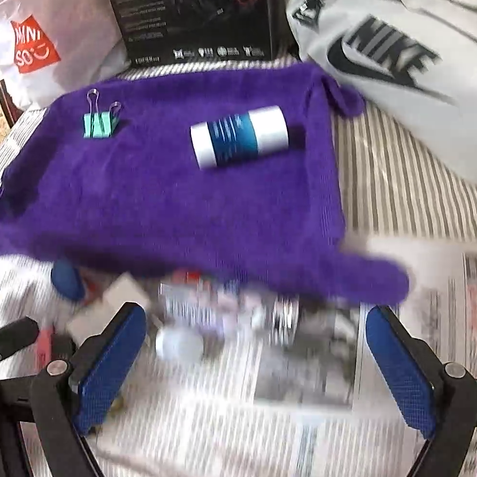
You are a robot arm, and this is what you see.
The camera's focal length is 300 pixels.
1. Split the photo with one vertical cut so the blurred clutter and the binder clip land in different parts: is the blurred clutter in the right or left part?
right
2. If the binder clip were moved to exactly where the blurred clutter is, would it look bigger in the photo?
yes
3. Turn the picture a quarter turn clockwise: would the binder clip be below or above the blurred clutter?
above
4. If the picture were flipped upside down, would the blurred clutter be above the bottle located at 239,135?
yes
